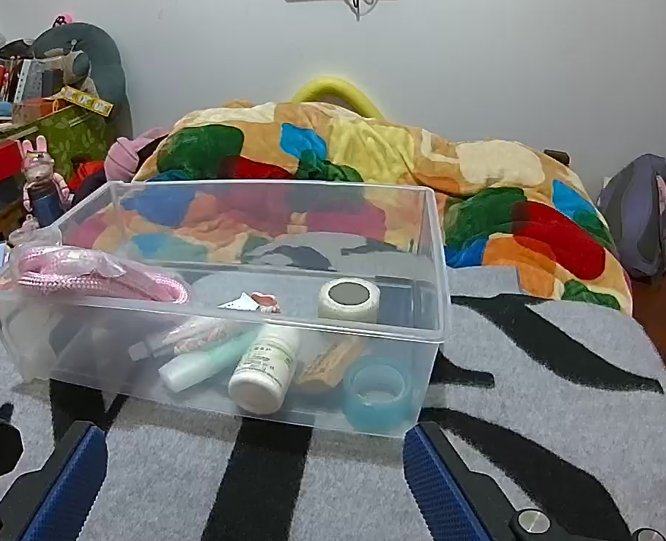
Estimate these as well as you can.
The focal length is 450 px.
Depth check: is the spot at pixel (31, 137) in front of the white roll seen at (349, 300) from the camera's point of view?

no

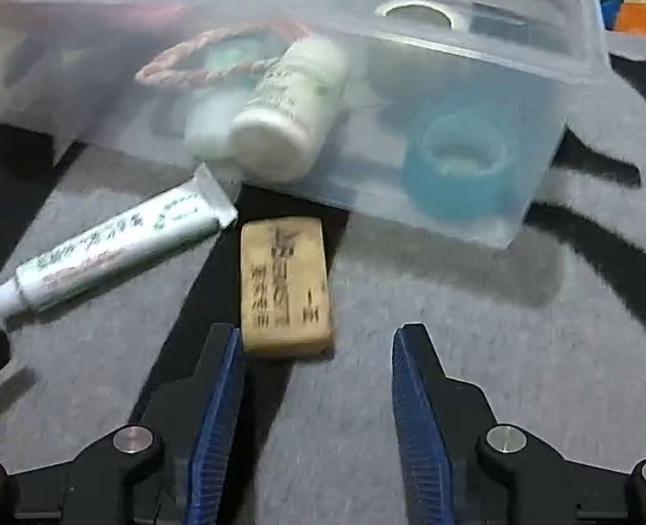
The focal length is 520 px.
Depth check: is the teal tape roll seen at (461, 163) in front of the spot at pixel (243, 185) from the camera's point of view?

yes

